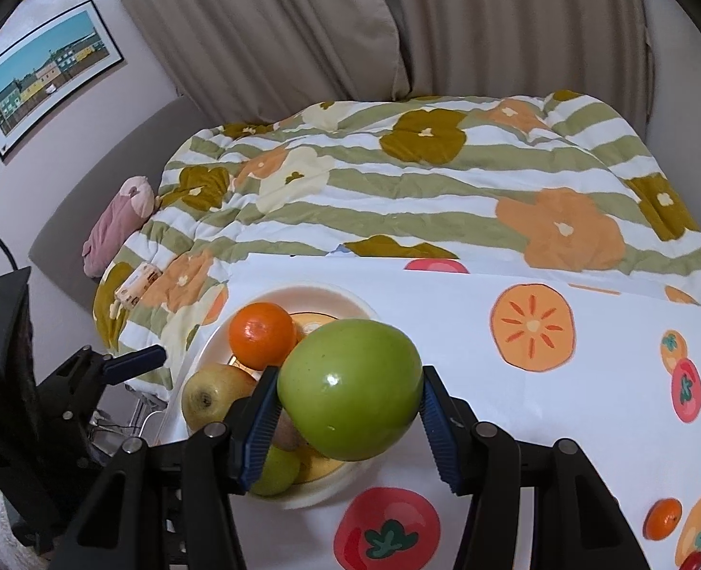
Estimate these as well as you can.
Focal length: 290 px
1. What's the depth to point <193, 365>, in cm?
29.2
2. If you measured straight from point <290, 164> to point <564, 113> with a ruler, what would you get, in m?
0.913
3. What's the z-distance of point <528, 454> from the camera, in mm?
62
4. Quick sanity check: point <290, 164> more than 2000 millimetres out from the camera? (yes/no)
no
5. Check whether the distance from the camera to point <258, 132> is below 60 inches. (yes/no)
yes
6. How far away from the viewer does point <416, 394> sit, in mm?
97
